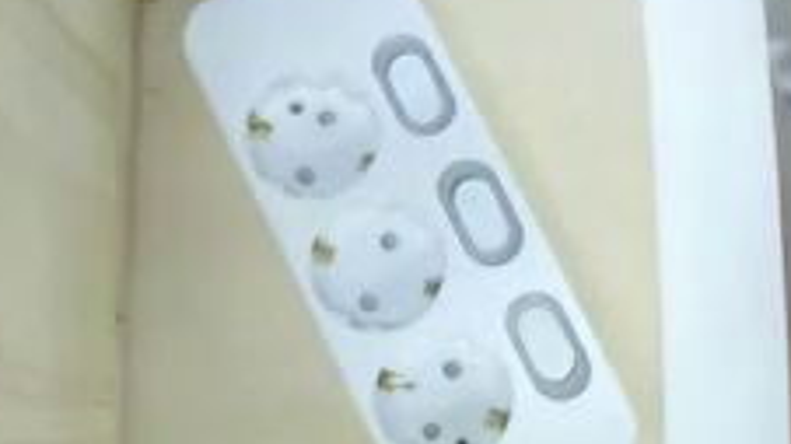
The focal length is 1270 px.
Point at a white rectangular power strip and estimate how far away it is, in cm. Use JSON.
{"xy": [484, 386], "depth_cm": 34.4}
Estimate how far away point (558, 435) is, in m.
0.341
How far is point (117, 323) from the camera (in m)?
0.378
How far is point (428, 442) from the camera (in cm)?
34.3
